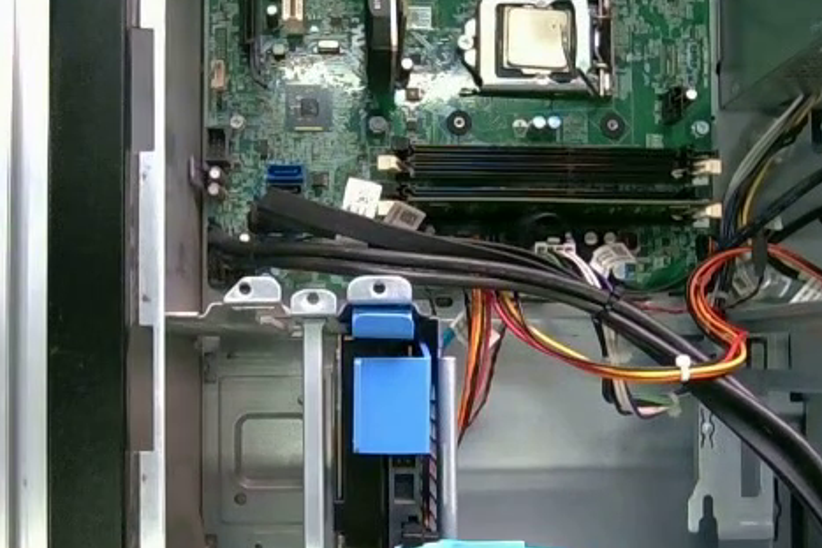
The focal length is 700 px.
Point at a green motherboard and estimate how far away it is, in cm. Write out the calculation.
Pixel: (294, 103)
Edges: (206, 75), (710, 75)
Span in the image = 710 - 206 = 504 px
Physical span: about 24.4 cm
Distance from the camera = focal length * physical span / span in the image = 700 * 24.4 / 504 = 33.9 cm
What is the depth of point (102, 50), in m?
0.17
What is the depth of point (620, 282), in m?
0.33
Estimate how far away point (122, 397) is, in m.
0.17
